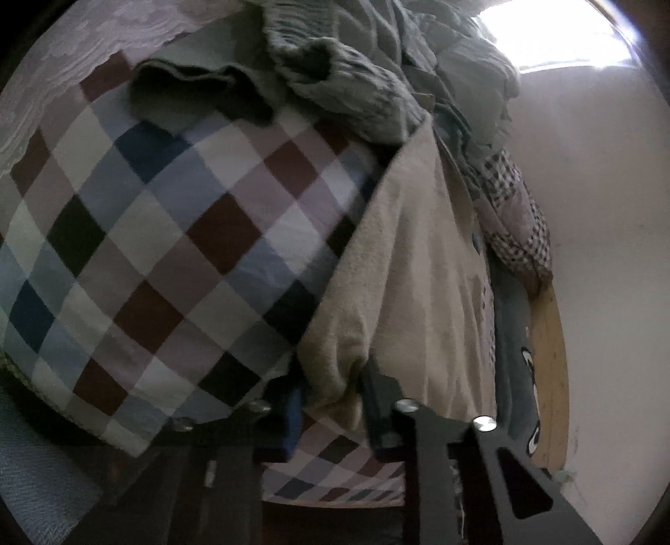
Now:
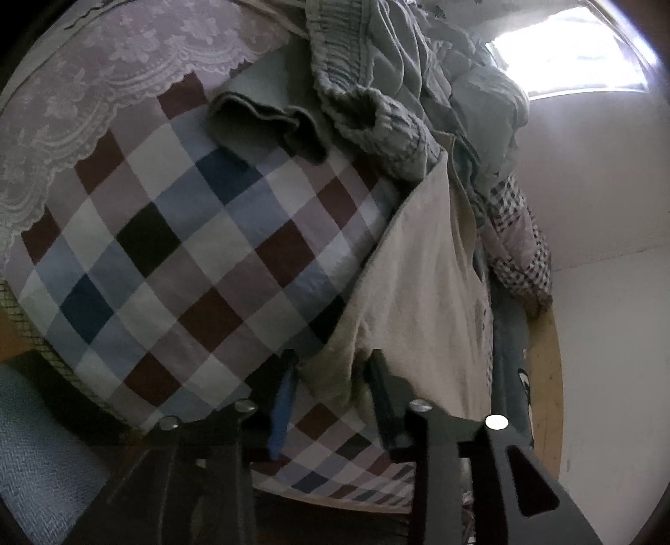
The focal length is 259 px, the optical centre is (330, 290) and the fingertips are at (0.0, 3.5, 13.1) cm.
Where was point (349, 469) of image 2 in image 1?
[336, 472]
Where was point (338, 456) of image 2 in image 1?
[322, 460]
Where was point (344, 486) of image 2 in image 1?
[335, 489]
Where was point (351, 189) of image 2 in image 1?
[311, 154]
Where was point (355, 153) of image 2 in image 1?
[317, 114]
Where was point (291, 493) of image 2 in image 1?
[277, 499]
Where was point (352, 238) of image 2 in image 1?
[313, 210]
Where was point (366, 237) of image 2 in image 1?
[332, 207]
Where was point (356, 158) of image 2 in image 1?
[318, 120]
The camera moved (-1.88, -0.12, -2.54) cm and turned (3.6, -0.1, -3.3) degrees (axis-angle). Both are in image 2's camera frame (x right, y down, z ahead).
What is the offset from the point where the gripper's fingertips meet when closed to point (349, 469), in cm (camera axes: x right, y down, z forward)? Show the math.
In image 1: (336, 472)
Lens distortion: large, but it has little effect on this depth
Corrected for the turn = (336, 472) rotated by (-3.6, 0.1, 3.3) degrees = (325, 498)
Shift in y = 498 - 469 = 29 px
Pixels from centre = 498 - 290 = 208 px
Depth = (focal length × move down - pixels from centre × move ahead) / shift = (259 × (-0.12) - 208 × (-2.54)) / 29 = (-31.08 - (-528.32)) / 29 = 497.24 / 29 = 17.1 cm
Right of the camera ≈ 1.5 cm
Down from the camera ≈ 14.3 cm
Offset = (right, down, depth) - fingertips = (1.5, 14.3, 17.1) - (0.0, 3.5, 13.1) = (1.5, 10.8, 4.0) cm
Would closing now pinch that exact spot? no
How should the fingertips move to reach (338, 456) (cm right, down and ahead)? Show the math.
In image 1: (322, 460)
Lens distortion: too large to triangulate
Depth by eye ≈ 15.9 cm
Right of the camera ≈ 0.6 cm
Down from the camera ≈ 12.0 cm
Offset = (right, down, depth) - fingertips = (0.6, 12.0, 15.9) - (0.0, 3.5, 13.1) = (0.6, 8.5, 2.8) cm
Would closing now pinch that exact spot? no
